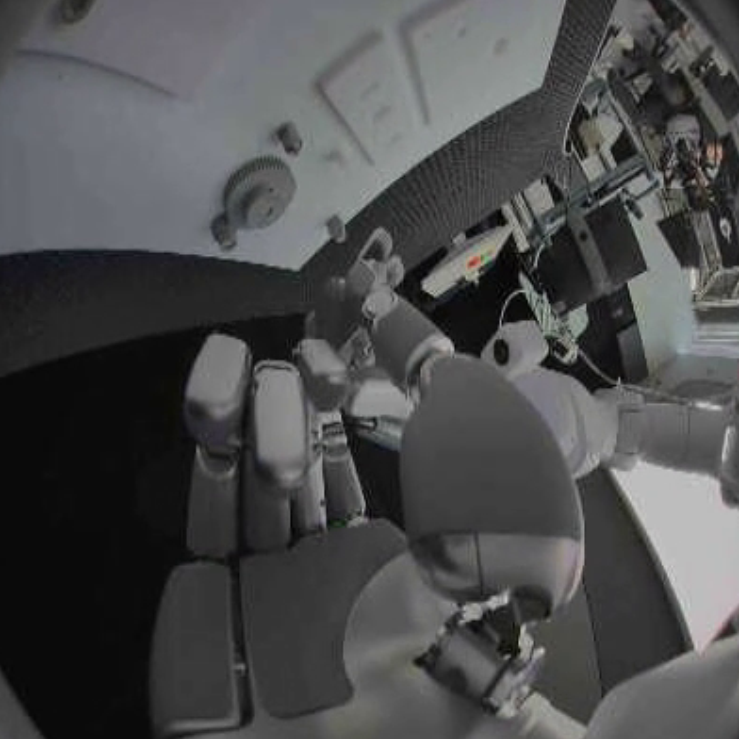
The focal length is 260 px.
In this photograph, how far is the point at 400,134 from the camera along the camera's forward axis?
0.656ft

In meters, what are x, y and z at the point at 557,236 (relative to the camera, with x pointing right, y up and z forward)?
(0.878, 0.503, 0.940)

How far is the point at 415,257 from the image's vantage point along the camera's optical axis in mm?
598

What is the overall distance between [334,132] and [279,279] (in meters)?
0.21

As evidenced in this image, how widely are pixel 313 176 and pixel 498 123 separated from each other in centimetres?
24.4

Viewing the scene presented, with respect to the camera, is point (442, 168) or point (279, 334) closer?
point (442, 168)

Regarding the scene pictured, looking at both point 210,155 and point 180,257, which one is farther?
point 180,257

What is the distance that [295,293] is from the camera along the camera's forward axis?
0.42 meters

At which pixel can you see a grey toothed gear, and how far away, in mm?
(262,191), 164 mm

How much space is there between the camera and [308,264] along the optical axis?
14.10 inches

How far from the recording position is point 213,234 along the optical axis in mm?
180

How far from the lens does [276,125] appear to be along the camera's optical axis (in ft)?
0.45

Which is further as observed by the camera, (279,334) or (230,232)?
(279,334)

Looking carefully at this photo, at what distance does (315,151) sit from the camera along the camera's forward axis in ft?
0.58

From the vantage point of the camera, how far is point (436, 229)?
19.51 inches

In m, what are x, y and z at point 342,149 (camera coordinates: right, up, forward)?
(-0.024, 0.155, 0.191)

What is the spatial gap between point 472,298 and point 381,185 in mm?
2449

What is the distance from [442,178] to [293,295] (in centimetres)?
28.3
